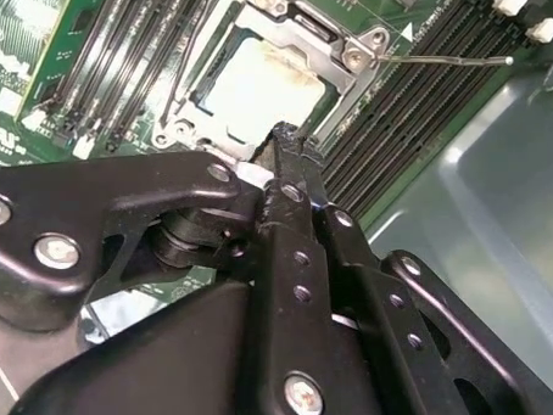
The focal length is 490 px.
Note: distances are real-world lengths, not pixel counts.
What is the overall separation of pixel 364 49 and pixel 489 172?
7.6cm

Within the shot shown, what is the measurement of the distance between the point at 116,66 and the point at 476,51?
15.8cm

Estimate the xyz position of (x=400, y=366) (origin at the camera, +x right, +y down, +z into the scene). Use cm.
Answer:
(1.9, 2.5, 7.8)

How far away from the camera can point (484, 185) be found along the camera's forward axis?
213 millimetres

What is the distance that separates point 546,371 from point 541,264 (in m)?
0.038

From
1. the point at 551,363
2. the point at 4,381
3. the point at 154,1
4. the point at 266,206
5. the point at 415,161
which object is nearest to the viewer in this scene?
the point at 4,381

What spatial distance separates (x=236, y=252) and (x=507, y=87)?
17.2 centimetres

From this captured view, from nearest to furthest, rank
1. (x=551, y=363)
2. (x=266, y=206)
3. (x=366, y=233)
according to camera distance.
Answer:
1. (x=266, y=206)
2. (x=551, y=363)
3. (x=366, y=233)

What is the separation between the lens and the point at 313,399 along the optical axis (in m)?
0.064

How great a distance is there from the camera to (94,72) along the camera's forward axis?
0.673 ft

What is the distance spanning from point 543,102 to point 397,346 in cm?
16.9

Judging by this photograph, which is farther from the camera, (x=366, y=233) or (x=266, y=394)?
(x=366, y=233)

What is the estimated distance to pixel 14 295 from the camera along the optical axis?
0.063 meters

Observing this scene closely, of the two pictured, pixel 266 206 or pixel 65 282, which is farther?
pixel 266 206

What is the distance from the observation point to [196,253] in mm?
109

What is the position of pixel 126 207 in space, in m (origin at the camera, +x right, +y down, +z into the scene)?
(-0.027, 0.000, 0.086)

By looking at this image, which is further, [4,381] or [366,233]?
[366,233]

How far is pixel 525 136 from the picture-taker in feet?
0.678

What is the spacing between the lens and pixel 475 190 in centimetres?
21.6

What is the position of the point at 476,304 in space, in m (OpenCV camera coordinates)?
(0.075, 0.036, 0.185)

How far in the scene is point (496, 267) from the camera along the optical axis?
0.611 feet

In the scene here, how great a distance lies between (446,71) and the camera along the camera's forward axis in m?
0.217

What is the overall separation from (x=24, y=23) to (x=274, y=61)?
0.351 ft
